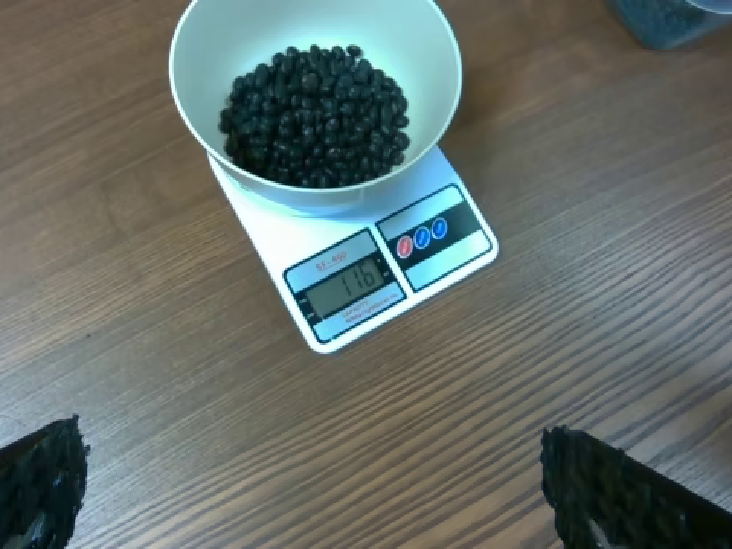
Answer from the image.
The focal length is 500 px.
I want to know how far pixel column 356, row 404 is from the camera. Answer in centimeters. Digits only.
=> 33.0
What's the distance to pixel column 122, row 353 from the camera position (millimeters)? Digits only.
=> 318
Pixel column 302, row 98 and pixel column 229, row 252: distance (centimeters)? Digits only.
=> 11.7
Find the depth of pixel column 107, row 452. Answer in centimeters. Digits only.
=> 30.0
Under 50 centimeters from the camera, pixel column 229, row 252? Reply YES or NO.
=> YES.
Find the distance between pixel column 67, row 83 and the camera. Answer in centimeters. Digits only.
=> 36.8
